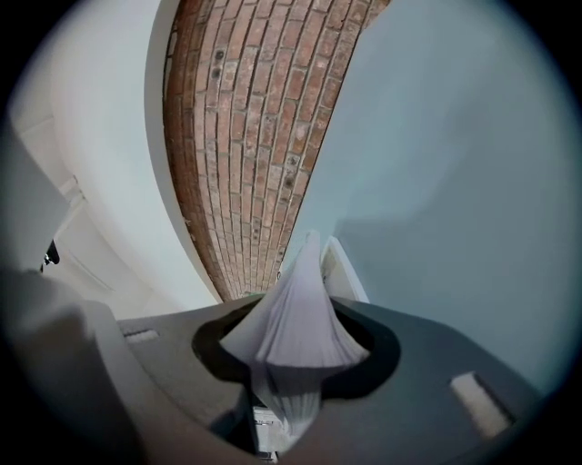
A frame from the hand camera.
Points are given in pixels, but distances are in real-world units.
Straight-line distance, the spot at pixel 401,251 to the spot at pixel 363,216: 6.8 cm.
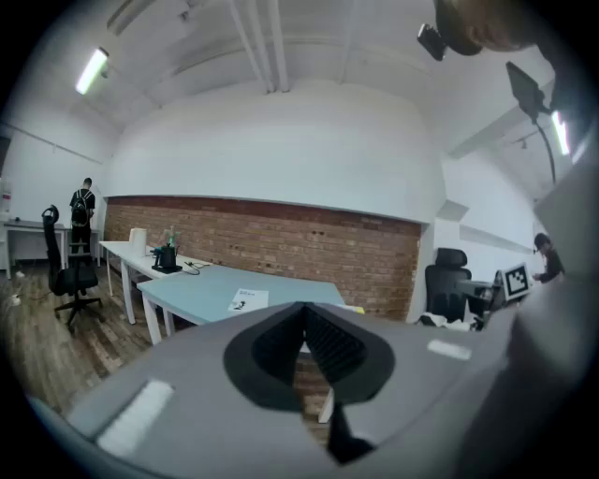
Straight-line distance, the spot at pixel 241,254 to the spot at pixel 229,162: 89.7 cm.
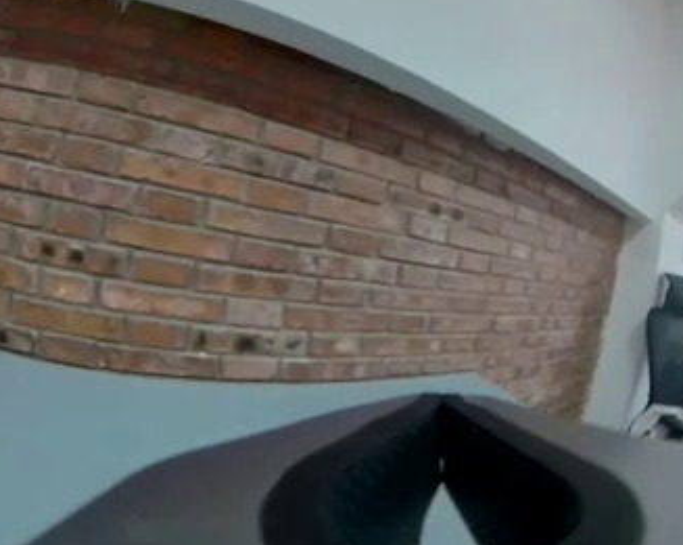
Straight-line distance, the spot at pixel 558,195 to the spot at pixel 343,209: 76.3 cm.
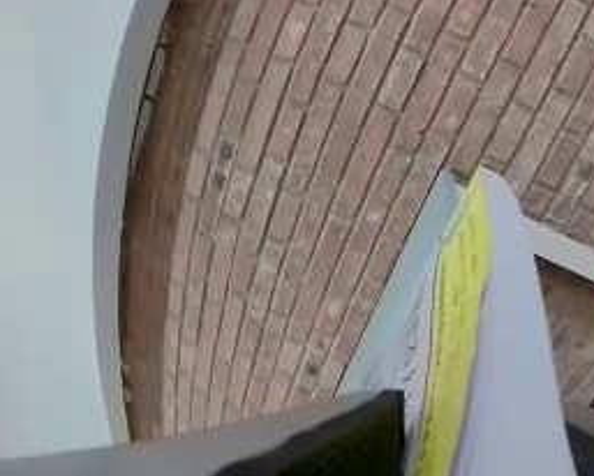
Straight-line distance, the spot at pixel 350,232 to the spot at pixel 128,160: 54.1 cm.
